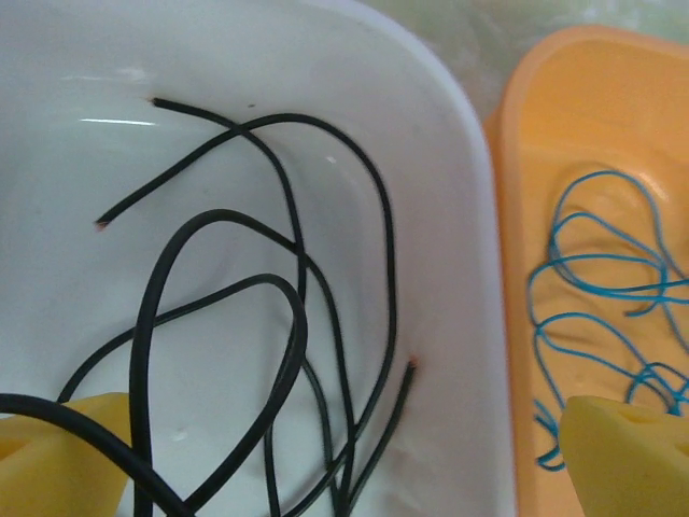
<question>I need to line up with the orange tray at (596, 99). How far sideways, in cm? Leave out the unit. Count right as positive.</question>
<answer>9.8</answer>
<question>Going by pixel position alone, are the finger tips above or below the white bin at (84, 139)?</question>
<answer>below</answer>
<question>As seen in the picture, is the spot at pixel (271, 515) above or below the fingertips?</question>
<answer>below</answer>
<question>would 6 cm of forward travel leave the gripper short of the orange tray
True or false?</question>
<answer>true</answer>
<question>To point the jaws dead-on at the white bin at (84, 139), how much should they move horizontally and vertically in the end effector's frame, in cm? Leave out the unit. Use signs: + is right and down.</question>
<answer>[-9.2, -3.8]</answer>
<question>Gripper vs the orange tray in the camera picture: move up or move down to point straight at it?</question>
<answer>up</answer>
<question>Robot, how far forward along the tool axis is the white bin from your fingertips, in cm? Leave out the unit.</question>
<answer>7.6</answer>
